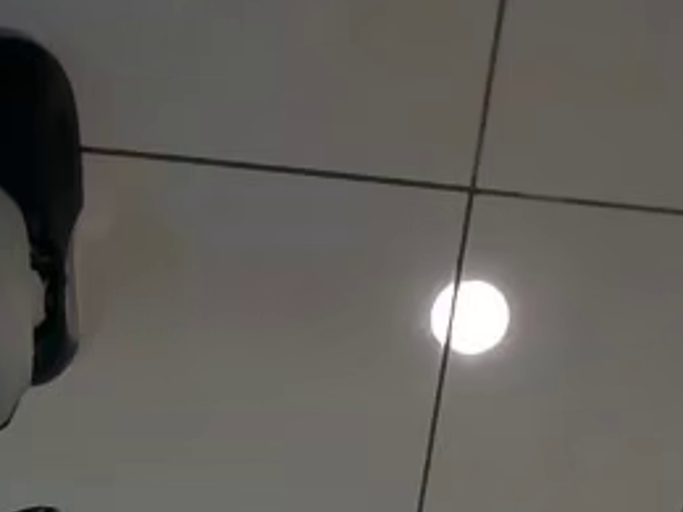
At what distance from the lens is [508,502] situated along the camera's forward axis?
0.698m

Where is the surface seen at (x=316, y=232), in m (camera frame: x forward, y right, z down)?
(0.637, -0.016, -0.013)

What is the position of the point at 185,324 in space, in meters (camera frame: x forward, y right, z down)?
(0.635, -0.094, 0.041)

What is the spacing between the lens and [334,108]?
62.7cm

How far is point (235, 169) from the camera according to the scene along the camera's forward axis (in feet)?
2.025

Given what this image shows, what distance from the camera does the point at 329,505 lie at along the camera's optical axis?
68.3 centimetres

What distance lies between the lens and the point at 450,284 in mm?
650

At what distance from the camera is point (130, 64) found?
0.603m

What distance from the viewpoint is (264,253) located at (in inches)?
24.91

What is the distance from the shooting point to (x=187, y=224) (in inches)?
24.46

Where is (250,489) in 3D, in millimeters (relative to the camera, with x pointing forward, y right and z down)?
(670, -58, 150)

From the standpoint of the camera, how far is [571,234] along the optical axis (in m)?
0.660

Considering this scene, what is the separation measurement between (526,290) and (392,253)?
8.5cm
